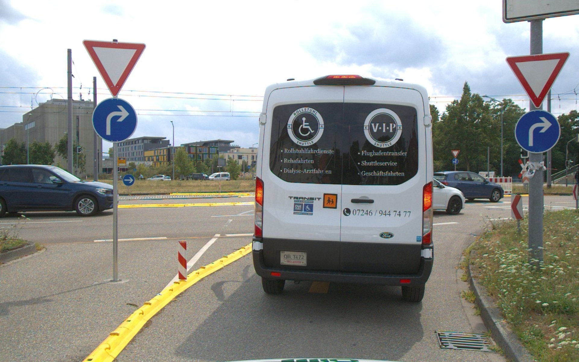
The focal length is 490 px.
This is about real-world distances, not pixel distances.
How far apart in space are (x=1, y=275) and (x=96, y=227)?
594cm

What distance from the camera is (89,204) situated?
15501 millimetres

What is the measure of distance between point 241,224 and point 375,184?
9003mm

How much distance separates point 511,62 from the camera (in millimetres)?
7109

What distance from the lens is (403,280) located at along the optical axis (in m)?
4.91

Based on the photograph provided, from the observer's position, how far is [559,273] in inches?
259

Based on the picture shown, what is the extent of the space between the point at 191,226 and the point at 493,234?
301 inches

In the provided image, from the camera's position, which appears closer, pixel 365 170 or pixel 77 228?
pixel 365 170

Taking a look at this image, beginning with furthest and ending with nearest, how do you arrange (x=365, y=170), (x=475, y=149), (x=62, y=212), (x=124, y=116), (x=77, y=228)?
(x=475, y=149) > (x=62, y=212) > (x=77, y=228) > (x=124, y=116) > (x=365, y=170)

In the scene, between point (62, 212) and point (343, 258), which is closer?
point (343, 258)

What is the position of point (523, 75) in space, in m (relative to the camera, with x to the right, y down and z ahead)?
(3.32, -1.42, 7.06)

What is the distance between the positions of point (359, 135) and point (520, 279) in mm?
2584

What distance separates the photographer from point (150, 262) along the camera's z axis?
7.95 meters

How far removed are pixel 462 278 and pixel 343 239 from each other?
304 centimetres

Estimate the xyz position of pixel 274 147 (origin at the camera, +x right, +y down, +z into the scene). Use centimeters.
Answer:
(-21, -32, 523)

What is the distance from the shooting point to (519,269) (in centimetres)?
570

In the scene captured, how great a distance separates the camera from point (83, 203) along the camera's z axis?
15533 mm

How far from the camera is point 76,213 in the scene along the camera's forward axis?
1542 centimetres

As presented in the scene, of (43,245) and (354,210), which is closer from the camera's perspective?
(354,210)

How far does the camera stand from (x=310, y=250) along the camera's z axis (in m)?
5.17

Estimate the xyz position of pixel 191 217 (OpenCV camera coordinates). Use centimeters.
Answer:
(-324, 119, 1543)

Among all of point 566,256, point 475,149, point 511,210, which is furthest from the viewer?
point 475,149

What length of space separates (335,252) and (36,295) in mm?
3755
